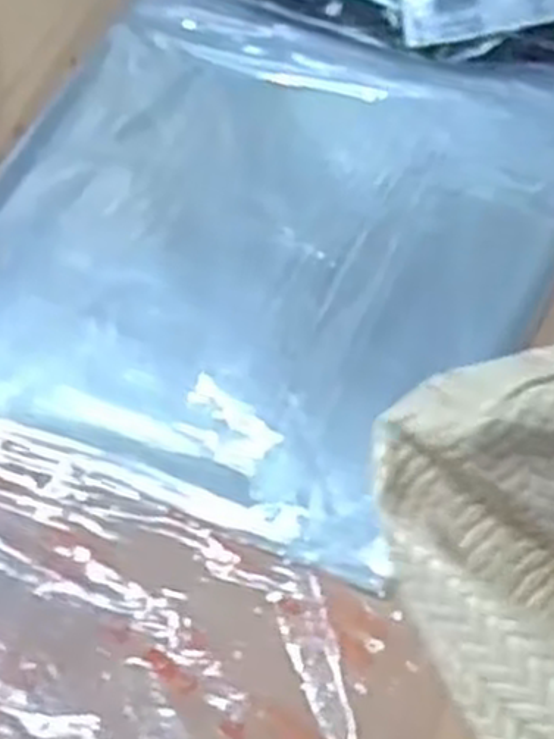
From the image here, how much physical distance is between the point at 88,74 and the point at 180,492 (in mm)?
221

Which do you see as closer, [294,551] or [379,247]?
[294,551]

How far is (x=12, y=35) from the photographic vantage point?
0.88 metres

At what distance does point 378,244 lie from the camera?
1.556 ft

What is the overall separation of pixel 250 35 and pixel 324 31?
0.118 ft

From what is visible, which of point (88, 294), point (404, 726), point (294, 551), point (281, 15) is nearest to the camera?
point (404, 726)

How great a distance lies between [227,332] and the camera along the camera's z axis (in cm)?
44.7

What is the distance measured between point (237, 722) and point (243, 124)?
0.861 feet

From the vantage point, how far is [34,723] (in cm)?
33.7

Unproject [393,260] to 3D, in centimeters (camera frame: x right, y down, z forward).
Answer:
(4.7, -4.4, 47.1)

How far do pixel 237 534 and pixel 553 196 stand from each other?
204 mm

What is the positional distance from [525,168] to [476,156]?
0.84 inches

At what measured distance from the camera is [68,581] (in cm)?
39.2

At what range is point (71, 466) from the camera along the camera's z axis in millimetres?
416

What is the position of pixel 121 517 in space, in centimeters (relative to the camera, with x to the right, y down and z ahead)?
(-5.5, 5.3, 40.5)

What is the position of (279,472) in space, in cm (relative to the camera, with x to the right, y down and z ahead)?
(0.1, 3.7, 41.3)

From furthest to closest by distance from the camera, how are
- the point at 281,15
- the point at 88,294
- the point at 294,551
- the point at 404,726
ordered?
the point at 281,15 > the point at 88,294 > the point at 294,551 > the point at 404,726

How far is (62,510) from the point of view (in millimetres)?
408

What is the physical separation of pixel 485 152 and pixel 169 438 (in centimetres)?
19.2

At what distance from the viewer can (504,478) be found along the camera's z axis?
0.31 meters

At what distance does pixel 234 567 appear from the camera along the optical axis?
388mm

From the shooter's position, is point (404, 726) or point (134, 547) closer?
point (404, 726)
